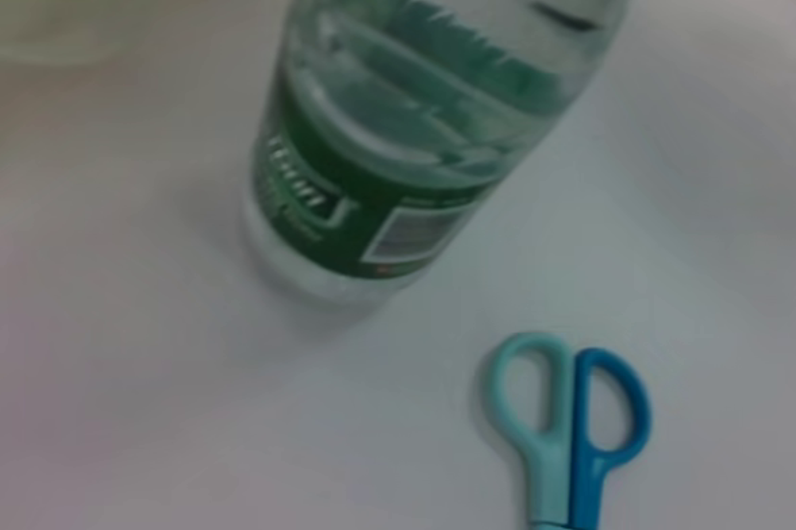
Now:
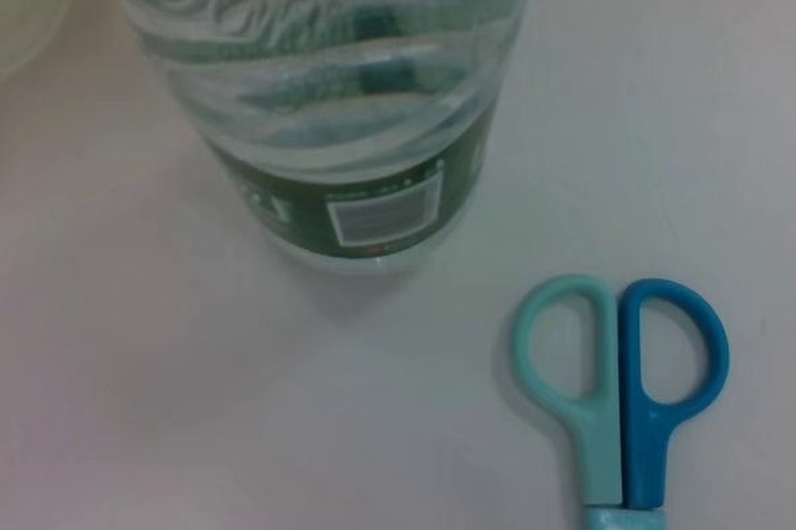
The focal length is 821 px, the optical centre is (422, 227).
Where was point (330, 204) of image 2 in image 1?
[397, 208]
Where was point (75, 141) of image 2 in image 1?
[71, 146]
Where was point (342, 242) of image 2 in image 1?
[366, 255]
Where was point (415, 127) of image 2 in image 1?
[503, 148]
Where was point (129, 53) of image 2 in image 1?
[133, 80]
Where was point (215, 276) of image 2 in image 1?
[198, 288]
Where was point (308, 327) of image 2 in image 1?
[281, 345]
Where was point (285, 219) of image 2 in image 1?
[333, 225]
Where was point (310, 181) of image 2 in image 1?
[399, 182]
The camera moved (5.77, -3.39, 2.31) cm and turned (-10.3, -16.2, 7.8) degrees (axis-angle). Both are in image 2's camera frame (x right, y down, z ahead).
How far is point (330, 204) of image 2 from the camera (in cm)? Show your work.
Same point in image 1: (397, 208)
Lens distortion: small
Corrected for the turn = (397, 208) rotated by (10.3, 16.2, -7.8) degrees = (622, 42)
Parallax in x = 622 − 330 = 292 px
Pixels from centre = 622 − 422 = 200 px
Depth = (focal length × move right − pixels from centre × move ahead) ÷ parallax = (821 × 5.77 − 200 × 2.31) ÷ 292 = (4737.17 − 462) ÷ 292 = 4275.17 ÷ 292 = 14.6 cm
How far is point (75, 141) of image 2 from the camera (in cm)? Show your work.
Same point in image 1: (71, 146)
Lens distortion: small
Corrected for the turn = (71, 146) rotated by (10.3, 16.2, -7.8) degrees = (299, 36)
Parallax in x = 299 − 75 = 224 px
Pixels from centre = 299 − 422 = -123 px
Depth = (focal length × move right − pixels from centre × move ahead) ÷ parallax = (821 × 5.77 − (-123) × 2.31) ÷ 224 = (4737.17 − (-284.13)) ÷ 224 = 5021.3 ÷ 224 = 22.4 cm
